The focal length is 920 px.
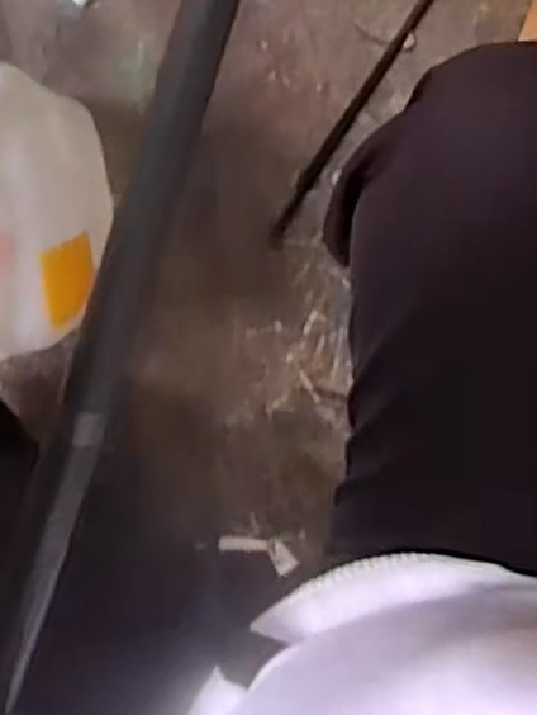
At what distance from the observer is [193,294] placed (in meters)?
0.801

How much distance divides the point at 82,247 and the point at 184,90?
21.6 cm

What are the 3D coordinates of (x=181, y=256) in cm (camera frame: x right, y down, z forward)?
(-7.7, -8.9, 79.9)

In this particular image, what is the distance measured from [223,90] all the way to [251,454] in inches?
12.32

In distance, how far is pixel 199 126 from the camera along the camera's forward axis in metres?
0.784

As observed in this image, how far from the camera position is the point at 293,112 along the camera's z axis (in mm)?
796

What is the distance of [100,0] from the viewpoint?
2.535 feet

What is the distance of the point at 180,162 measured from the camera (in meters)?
0.791

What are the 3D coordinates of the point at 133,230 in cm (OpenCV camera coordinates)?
(-12.1, -11.4, 80.3)

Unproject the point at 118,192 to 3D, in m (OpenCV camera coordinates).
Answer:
(-0.135, -0.148, 0.803)

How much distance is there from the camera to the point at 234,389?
804 millimetres

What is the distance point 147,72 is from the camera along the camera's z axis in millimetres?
785

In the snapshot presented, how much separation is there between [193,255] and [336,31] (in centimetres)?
23.8

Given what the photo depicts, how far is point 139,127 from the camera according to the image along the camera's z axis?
79.5 cm

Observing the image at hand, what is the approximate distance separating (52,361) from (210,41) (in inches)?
12.60

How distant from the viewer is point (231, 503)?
0.800 metres
